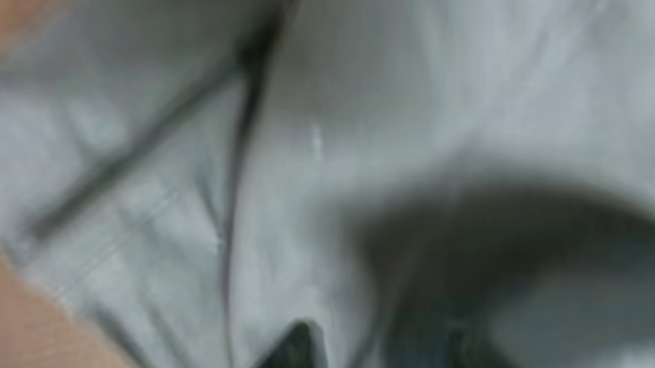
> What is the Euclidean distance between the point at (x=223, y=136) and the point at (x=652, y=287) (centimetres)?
20.1 centimetres
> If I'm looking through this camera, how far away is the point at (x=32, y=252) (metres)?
0.203 metres
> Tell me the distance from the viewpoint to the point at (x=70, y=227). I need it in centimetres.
19.9 centimetres
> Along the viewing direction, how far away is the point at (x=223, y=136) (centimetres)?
19.4 centimetres
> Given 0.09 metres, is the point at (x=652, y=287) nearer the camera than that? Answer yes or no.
no
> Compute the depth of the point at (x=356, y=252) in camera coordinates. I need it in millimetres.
211 millimetres
